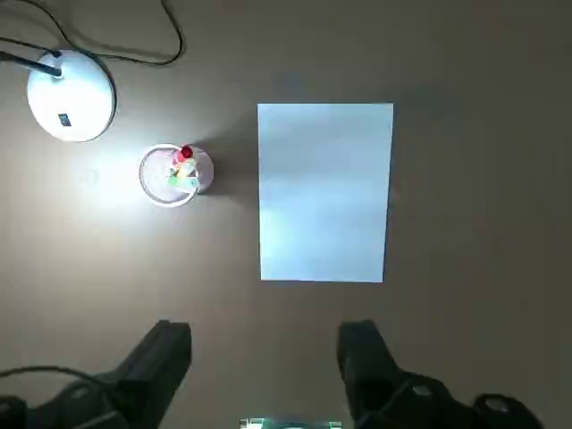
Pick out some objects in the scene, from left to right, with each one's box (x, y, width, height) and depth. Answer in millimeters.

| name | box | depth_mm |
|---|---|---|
| white desk lamp | [0, 50, 115, 92] | 530 |
| white paper sheet | [258, 104, 135, 178] | 562 |

